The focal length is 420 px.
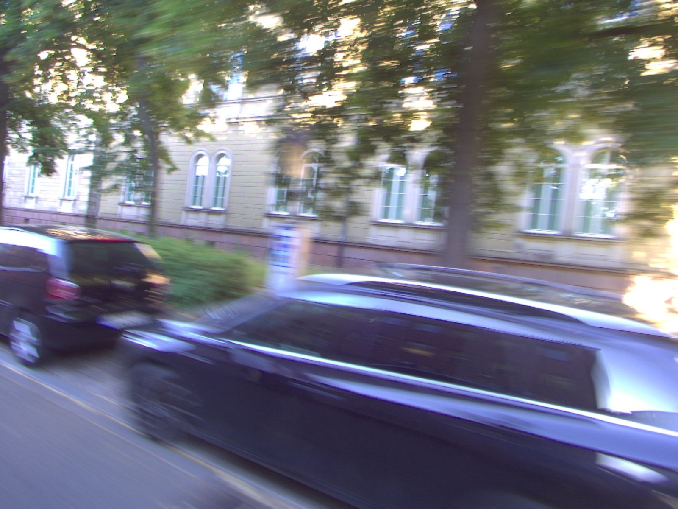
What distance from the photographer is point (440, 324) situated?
2342 millimetres

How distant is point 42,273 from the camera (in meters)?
4.18

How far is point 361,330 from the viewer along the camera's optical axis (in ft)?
13.2

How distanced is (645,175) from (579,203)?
13.5 meters

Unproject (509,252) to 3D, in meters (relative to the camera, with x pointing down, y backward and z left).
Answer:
(-0.09, -17.19, -6.86)

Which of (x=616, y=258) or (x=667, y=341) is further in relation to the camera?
(x=616, y=258)

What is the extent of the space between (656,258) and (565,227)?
9.75 ft

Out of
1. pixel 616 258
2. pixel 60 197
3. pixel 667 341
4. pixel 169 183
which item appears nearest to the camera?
pixel 667 341

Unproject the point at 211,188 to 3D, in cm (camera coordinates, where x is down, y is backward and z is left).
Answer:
(-381, -2470, 761)

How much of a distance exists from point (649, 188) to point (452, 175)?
479cm

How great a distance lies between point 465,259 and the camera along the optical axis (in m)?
6.20

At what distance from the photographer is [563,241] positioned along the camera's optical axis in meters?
16.3

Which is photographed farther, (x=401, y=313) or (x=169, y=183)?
(x=169, y=183)

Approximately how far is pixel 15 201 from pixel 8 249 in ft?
122

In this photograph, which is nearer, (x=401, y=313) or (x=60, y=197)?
(x=401, y=313)

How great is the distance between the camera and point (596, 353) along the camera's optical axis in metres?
1.99

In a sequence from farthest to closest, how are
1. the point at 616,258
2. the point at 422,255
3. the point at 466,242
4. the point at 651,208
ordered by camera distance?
the point at 422,255, the point at 616,258, the point at 651,208, the point at 466,242

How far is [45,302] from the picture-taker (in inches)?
163

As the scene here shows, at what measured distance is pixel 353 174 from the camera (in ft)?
32.9

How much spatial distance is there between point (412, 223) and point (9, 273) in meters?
16.2

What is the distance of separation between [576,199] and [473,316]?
1637cm

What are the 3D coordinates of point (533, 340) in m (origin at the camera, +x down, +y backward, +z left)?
(0.42, -2.15, -0.98)

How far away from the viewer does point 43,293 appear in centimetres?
420
